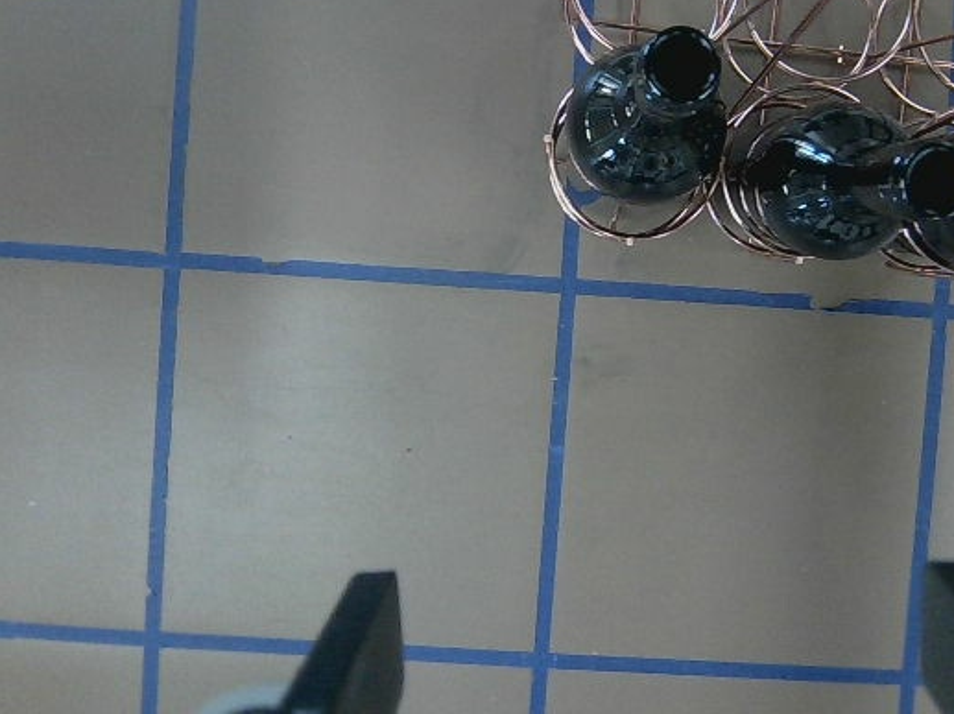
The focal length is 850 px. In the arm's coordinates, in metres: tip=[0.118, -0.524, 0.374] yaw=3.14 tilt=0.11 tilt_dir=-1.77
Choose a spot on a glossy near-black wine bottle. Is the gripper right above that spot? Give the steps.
Glossy near-black wine bottle: at (663, 91)
Going straight down, the gripper lands at: (599, 375)
Error right in the picture: about 0.016 m
Error up in the picture: about 0.119 m
Picture right, in the arm's axes = (cos(yaw), sin(yaw)) = (cos(3.14), sin(3.14)) = (-1.000, 0.002)
Picture up, in the arm's axes = (-sin(yaw), cos(yaw)) = (-0.002, -1.000)
Move = error right * picture right + error up * picture up = 0.016 * (-1.000, 0.002) + 0.119 * (-0.002, -1.000) = (-0.016, -0.119) m
Goal = tip + move = (0.118, -0.524) + (-0.016, -0.119) = (0.102, -0.643) m
Distance to move = sqrt((-0.016)^2 + (-0.119)^2) = 0.120 m
Lined up (within 0.02 m)? 0.120 >= 0.02, so no
